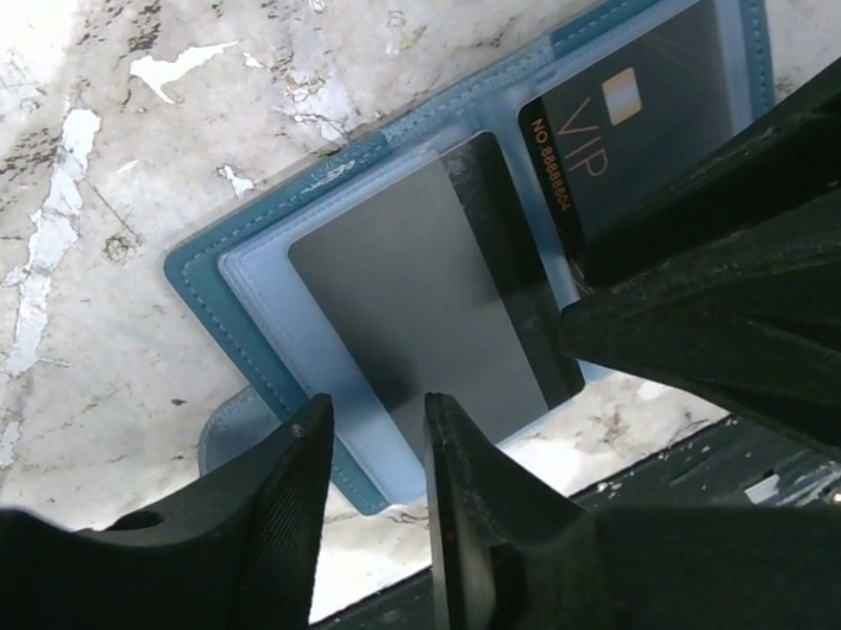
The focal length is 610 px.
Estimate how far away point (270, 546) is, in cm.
7.8
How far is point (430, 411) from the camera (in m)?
0.13
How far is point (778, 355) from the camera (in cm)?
11.2
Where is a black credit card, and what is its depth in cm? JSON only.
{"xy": [626, 126], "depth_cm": 14.7}
